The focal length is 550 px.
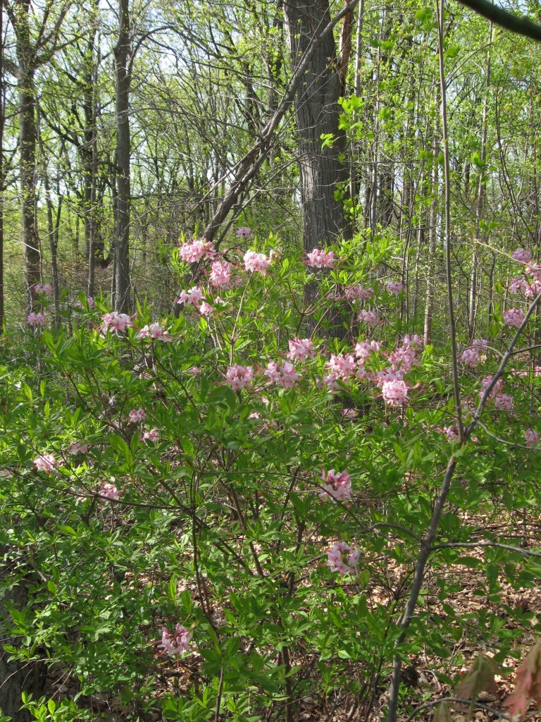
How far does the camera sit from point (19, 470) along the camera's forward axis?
2721mm

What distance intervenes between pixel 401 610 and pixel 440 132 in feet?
14.9

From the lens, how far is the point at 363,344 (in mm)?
2459

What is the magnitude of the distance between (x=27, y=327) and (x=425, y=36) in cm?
596

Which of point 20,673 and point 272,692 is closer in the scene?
point 272,692

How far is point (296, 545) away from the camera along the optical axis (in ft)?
6.73

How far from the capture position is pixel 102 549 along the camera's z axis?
89.9 inches

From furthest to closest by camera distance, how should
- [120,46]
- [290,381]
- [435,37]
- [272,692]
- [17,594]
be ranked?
[120,46]
[435,37]
[17,594]
[290,381]
[272,692]

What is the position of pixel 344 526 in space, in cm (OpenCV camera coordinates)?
(22, 50, 164)

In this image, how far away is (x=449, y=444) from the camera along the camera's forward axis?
165 centimetres

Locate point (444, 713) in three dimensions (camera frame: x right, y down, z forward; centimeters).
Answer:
(27, 54, 84)

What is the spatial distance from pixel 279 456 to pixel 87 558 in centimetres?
113

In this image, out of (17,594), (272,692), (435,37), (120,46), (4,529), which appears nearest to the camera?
(272,692)

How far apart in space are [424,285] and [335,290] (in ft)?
18.5

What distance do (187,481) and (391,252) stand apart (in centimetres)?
173

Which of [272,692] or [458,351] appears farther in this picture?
[458,351]

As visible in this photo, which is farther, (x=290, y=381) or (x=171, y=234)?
(x=171, y=234)

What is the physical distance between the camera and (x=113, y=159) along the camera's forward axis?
37.0 feet

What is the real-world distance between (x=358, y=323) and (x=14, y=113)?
284 inches

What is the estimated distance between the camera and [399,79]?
488 cm

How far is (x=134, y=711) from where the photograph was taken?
2521mm

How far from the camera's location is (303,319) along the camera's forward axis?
3.27m

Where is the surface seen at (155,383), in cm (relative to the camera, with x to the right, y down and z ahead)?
(-50, 10, 238)
